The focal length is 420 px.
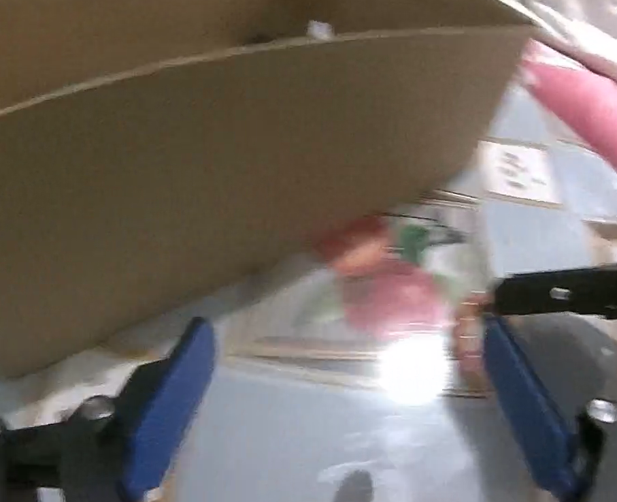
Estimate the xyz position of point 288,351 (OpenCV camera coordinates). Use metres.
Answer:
(-0.009, 0.041, 0.167)

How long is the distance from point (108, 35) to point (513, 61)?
0.826 ft

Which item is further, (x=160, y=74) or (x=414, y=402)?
(x=414, y=402)

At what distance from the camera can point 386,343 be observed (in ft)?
0.573

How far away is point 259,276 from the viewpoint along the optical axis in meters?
0.188

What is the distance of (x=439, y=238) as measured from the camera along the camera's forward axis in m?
0.217

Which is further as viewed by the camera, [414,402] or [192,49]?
[192,49]

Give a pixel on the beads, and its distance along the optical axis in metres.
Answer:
[463, 326], 0.184 metres

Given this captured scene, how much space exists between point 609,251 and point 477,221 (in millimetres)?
101

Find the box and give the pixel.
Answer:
(154, 184)

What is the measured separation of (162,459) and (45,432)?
0.026 m

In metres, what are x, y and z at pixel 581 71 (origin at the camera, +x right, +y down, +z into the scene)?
(0.298, -0.194, 0.357)

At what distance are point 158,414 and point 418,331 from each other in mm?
129

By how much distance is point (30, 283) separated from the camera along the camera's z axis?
0.112 meters

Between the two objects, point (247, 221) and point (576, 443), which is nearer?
point (576, 443)

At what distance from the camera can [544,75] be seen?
0.347 m

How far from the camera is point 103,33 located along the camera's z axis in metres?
0.227

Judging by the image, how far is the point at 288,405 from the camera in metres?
0.152

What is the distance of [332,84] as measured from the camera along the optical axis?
12.5 cm
